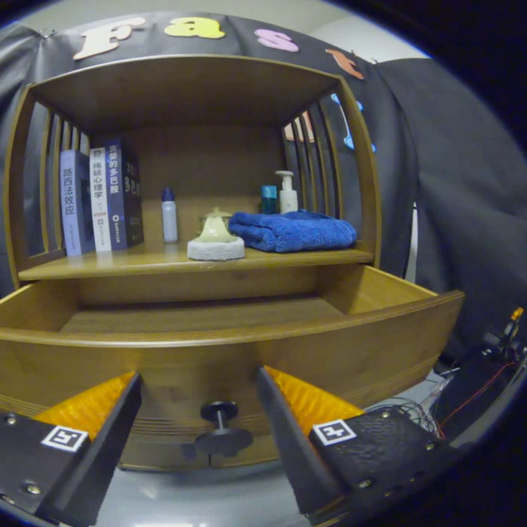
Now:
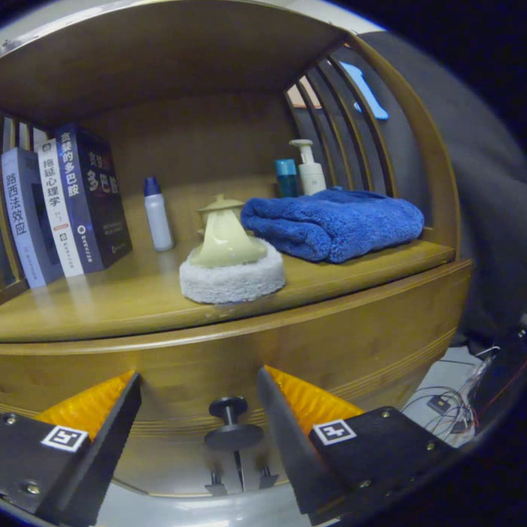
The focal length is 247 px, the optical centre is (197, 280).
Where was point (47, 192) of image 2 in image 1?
[94, 187]
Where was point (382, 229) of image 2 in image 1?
[312, 235]
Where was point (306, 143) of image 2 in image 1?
[287, 174]
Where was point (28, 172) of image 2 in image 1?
[79, 169]
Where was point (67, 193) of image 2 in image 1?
[109, 190]
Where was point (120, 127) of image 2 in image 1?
[149, 143]
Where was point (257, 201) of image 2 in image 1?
[240, 214]
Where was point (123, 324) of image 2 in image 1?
[154, 267]
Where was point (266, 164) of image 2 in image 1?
[256, 187]
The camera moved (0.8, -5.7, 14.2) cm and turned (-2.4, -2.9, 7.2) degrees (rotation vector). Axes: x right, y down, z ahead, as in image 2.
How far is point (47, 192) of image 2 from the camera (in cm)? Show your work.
Match in image 1: (94, 187)
Lens distortion: too large to triangulate
Depth by eye ≈ 29.3 cm
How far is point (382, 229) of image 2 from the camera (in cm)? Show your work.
Match in image 1: (312, 235)
Lens distortion: too large to triangulate
Depth by eye ≈ 16.4 cm
